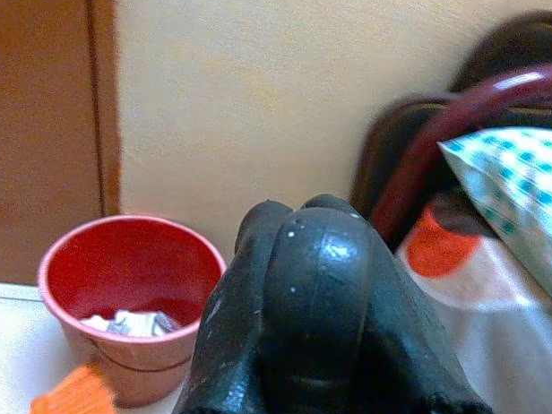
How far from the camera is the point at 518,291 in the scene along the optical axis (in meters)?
0.389

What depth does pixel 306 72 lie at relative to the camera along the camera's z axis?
547 mm

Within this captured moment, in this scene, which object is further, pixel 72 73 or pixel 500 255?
pixel 72 73

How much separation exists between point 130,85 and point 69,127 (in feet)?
0.432

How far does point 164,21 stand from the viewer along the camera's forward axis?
1.633 ft

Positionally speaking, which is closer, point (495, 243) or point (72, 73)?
point (495, 243)

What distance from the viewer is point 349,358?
0.058 meters

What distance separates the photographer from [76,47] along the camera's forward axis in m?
0.509

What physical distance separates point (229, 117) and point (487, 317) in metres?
0.451

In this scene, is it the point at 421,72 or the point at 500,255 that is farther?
the point at 421,72

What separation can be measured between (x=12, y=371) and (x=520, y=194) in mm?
882

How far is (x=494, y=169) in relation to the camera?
43.3 centimetres

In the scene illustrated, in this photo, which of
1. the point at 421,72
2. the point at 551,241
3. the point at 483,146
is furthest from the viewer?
the point at 421,72

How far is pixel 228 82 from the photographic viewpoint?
21.72 inches

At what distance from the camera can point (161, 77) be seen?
1.782ft

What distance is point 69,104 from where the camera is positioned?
56.0cm

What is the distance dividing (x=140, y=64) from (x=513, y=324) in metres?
0.584

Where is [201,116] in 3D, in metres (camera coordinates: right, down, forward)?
(-0.121, -0.147, 0.583)

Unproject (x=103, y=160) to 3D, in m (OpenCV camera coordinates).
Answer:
(-0.300, -0.081, 0.626)

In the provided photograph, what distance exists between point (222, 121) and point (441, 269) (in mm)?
395

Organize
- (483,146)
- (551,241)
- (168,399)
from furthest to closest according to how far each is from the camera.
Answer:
1. (168,399)
2. (483,146)
3. (551,241)

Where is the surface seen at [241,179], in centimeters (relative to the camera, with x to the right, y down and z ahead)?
(-6.3, -5.0, 65.6)

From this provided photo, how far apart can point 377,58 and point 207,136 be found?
29.8 cm
